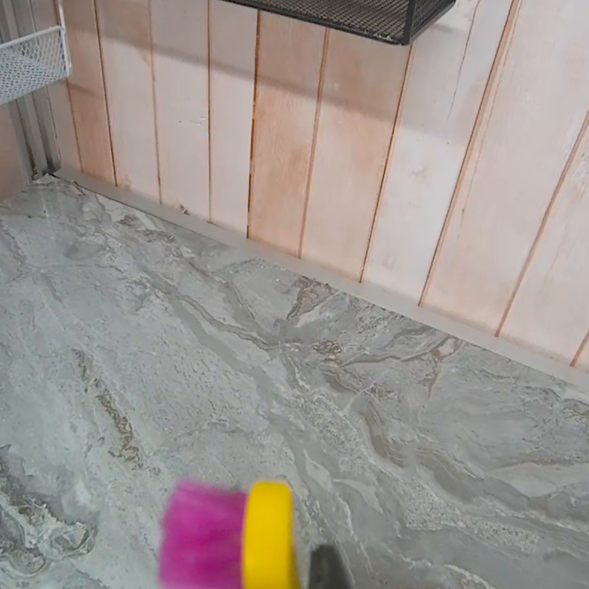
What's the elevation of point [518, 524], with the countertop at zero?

About 0.0 centimeters.

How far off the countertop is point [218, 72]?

About 14.7 centimeters.

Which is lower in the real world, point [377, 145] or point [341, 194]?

Point [341, 194].

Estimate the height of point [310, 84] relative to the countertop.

About 15.9 centimeters.

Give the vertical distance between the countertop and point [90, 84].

About 9.4 centimeters.

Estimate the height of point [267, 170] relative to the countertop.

About 6.7 centimeters.

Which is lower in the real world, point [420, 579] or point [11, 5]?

Point [420, 579].

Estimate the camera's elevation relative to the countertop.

About 35.4 centimeters.

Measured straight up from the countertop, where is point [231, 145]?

About 7.9 centimeters.

